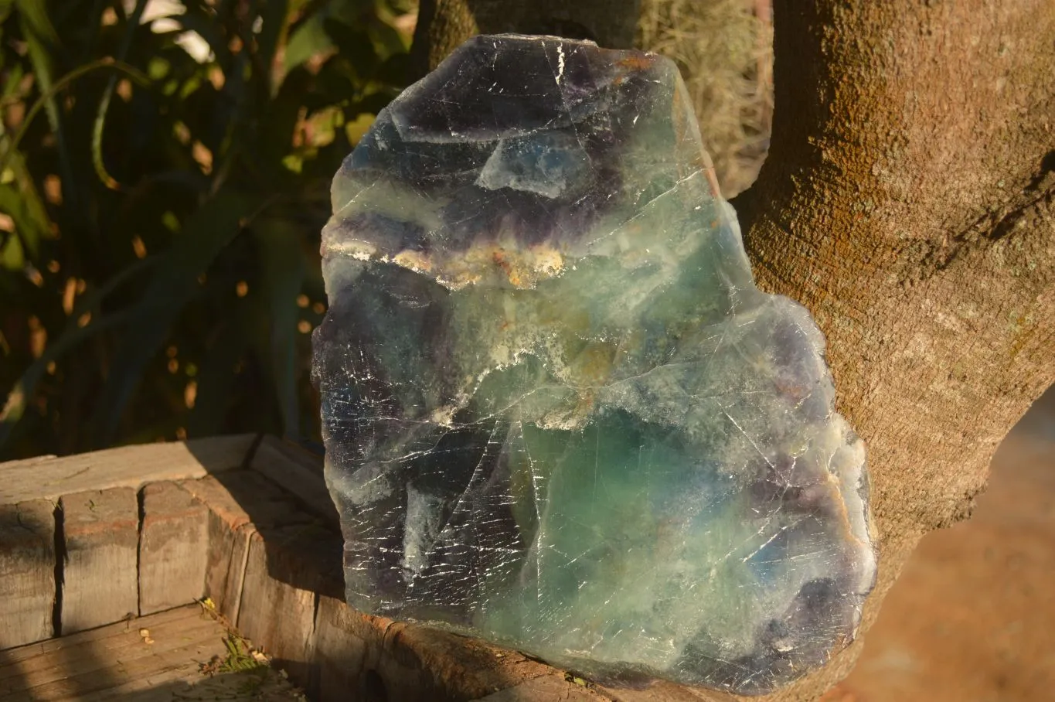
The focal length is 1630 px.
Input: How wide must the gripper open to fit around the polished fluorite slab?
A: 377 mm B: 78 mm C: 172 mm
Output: C
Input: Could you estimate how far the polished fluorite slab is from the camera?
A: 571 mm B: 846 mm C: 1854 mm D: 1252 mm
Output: A
